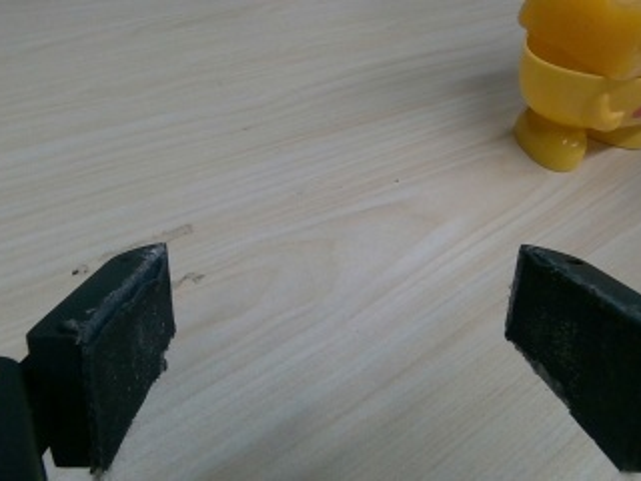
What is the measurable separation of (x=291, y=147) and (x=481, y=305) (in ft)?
0.417

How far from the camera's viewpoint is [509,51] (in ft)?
1.150

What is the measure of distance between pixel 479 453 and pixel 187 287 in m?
0.122

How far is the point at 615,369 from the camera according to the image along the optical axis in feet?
0.236

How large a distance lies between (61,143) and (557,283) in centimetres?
23.5

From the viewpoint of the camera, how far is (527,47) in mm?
216

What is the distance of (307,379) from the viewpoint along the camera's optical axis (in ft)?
0.508

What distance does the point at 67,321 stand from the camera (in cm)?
6.4

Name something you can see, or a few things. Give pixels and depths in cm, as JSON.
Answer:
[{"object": "block", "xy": [619, 31], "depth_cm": 19.3}, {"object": "yellow holder", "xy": [579, 111], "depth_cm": 21.8}]

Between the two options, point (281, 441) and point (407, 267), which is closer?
point (281, 441)

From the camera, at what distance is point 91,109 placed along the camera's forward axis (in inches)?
9.56

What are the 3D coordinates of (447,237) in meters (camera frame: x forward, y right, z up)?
(0.208, 0.060, 0.001)

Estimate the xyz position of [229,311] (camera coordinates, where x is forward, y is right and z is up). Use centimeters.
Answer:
(16.9, -3.6, -2.8)

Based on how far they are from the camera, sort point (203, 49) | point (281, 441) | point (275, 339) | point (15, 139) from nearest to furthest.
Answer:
point (281, 441), point (275, 339), point (15, 139), point (203, 49)

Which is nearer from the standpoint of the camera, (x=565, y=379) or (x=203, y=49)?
(x=565, y=379)

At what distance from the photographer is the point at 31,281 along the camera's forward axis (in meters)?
0.167

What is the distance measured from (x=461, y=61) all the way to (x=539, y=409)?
0.261 meters

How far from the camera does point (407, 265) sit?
0.637 ft
